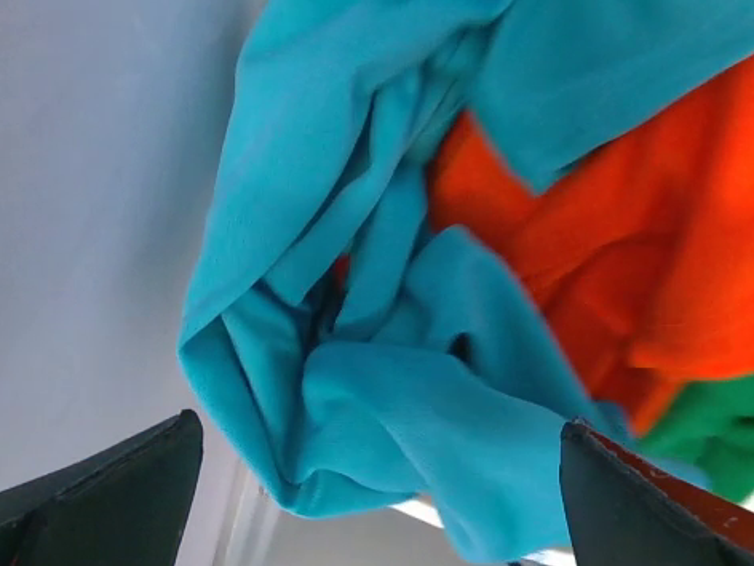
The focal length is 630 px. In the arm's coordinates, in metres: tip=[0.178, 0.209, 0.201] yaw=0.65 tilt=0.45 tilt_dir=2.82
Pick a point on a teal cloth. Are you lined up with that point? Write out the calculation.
Teal cloth: pixel (347, 395)
Going straight down, the gripper lands at: (438, 322)
Offset right in the picture ≈ -0.023 m
Offset up in the picture ≈ -0.018 m
Picture right, in the arm's axes = (cos(yaw), sin(yaw)) = (cos(0.65), sin(0.65)) = (0.796, 0.605)
Picture up, in the arm's axes = (-sin(yaw), cos(yaw)) = (-0.605, 0.796)
Move = offset right * picture right + offset up * picture up = -0.023 * (0.796, 0.605) + (-0.018) * (-0.605, 0.796) = (-0.007, -0.028) m
New position = tip + move = (0.178, 0.209) + (-0.007, -0.028) = (0.171, 0.181) m
Length of the move = sqrt((-0.007)^2 + (-0.028)^2) = 0.029 m
Lined up (within 0.02 m)? 0.029 >= 0.02, so no
